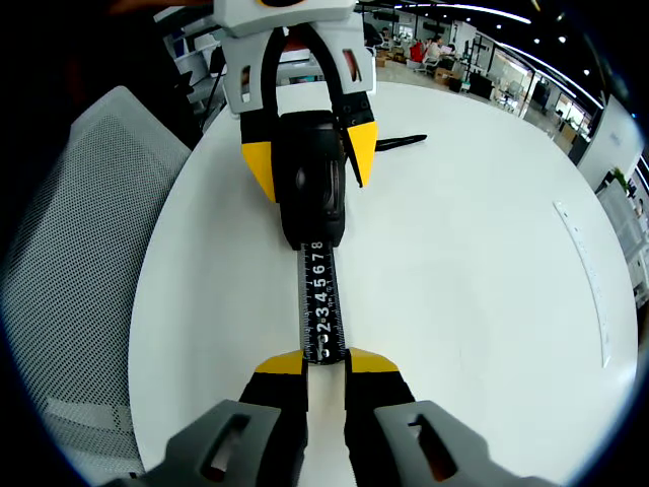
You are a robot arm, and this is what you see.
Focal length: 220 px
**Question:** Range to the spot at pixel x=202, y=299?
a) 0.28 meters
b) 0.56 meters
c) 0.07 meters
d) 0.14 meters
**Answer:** d

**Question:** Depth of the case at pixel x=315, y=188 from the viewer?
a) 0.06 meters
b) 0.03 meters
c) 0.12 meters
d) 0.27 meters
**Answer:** c

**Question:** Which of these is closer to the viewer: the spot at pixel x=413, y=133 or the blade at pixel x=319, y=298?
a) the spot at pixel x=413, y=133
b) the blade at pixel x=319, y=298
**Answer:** b

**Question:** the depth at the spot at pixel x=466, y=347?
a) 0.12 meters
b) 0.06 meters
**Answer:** a

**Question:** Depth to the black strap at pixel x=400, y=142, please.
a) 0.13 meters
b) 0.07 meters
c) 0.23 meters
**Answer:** c

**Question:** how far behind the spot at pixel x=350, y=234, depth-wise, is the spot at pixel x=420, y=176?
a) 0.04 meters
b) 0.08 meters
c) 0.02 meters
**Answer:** a

